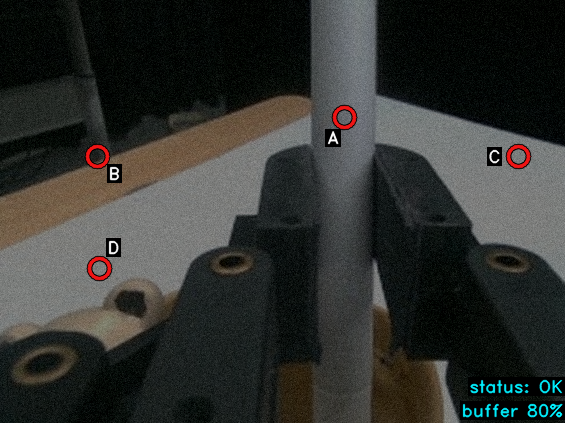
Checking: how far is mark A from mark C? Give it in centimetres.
34.2 centimeters
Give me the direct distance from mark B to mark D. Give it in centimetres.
158.2 centimeters
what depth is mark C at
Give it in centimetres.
38.9 centimeters
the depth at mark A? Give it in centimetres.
9.8 centimeters
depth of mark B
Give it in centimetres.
174.4 centimeters
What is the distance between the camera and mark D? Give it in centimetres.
27.0 centimeters
